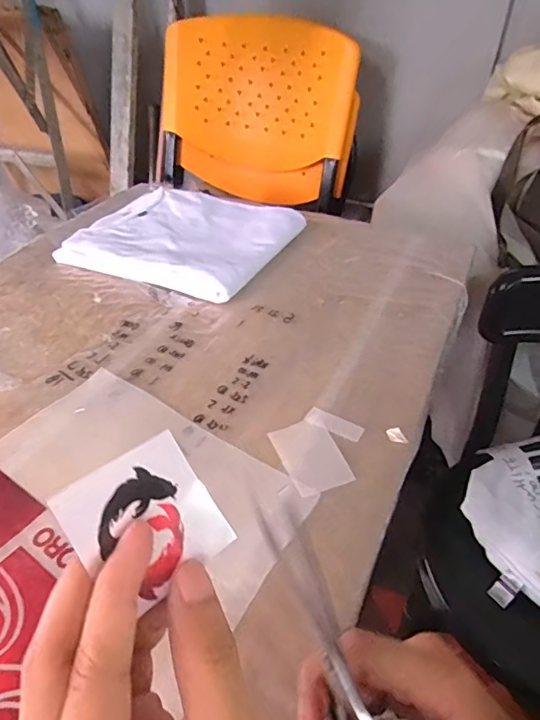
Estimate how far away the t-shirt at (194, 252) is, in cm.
66.5
